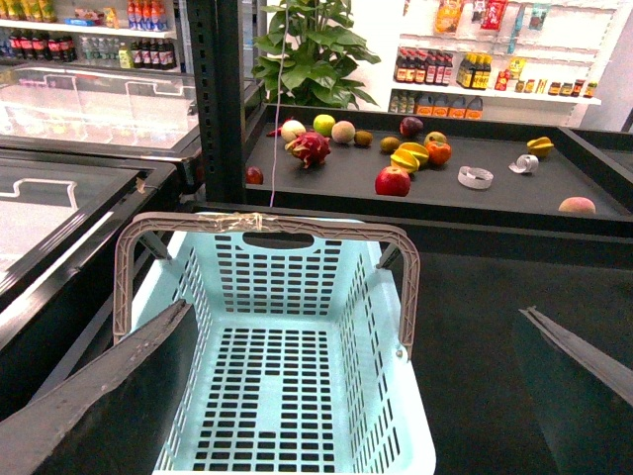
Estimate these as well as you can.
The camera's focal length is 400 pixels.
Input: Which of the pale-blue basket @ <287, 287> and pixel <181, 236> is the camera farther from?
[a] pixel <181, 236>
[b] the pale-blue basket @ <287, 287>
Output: b
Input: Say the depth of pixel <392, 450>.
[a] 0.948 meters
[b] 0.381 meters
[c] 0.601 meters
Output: b
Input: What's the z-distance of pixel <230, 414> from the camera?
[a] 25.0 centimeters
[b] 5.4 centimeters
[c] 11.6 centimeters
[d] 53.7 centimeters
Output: d
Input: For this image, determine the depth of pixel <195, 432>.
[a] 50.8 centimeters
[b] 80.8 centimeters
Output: a
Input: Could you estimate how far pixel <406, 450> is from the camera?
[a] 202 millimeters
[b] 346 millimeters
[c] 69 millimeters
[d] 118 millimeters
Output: b
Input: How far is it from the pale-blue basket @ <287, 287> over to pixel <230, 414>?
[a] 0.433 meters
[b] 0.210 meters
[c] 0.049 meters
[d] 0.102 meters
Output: b
